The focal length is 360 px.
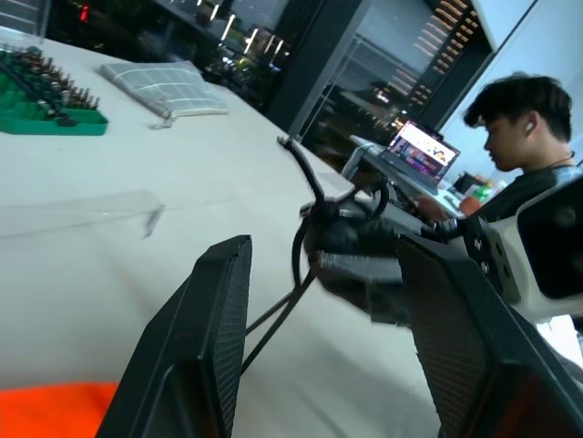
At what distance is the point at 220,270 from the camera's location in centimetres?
7.6

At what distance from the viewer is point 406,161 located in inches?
63.58

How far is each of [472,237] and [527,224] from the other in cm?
2.3

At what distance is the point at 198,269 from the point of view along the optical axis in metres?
0.078

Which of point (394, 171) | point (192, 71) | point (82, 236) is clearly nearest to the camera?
point (82, 236)

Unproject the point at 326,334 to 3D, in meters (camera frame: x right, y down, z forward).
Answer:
(0.025, 0.087, 0.281)

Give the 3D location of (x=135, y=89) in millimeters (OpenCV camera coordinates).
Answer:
(-221, -184, 496)

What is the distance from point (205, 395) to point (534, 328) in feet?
0.192

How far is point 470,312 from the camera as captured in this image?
65mm

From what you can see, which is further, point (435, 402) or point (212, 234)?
point (212, 234)

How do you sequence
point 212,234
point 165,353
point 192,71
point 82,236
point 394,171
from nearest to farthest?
1. point 165,353
2. point 82,236
3. point 212,234
4. point 192,71
5. point 394,171

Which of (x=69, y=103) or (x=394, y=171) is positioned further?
(x=394, y=171)

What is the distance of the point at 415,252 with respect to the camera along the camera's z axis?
3.52 inches

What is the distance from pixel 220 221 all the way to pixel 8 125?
0.621 ft

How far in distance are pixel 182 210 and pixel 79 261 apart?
116 millimetres

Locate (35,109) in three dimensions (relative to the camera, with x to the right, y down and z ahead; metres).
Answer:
(-0.233, -0.102, 0.320)

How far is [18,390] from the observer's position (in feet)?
0.470

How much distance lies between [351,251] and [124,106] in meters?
0.448

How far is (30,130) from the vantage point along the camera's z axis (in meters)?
0.304

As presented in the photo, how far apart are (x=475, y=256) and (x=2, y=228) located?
0.861 feet

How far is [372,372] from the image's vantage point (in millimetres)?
272

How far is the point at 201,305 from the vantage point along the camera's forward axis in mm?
68

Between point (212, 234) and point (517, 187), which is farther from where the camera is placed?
point (517, 187)
